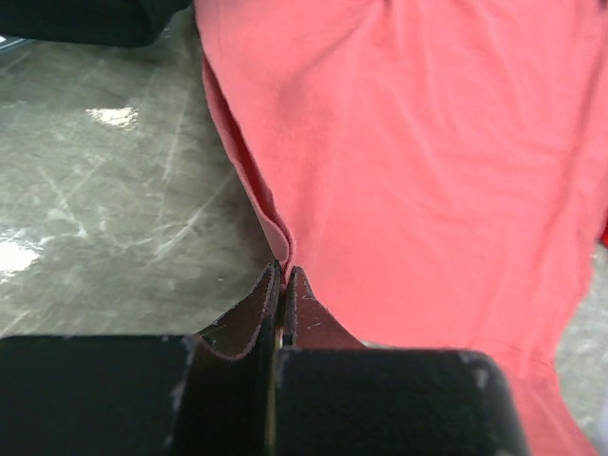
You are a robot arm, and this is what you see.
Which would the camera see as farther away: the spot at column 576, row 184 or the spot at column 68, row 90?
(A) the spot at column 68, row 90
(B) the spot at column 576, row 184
(B) the spot at column 576, row 184

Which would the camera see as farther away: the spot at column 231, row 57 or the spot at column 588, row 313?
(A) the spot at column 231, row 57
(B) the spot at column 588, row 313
(B) the spot at column 588, row 313

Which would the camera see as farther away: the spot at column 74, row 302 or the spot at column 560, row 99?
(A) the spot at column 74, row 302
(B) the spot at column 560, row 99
(B) the spot at column 560, row 99

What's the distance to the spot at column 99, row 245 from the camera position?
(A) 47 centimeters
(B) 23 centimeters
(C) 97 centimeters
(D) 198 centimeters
(B) 23 centimeters

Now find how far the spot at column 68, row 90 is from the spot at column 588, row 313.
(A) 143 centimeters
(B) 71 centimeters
(B) 71 centimeters

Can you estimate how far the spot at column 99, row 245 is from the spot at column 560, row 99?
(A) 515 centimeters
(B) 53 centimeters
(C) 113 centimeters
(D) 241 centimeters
(B) 53 centimeters

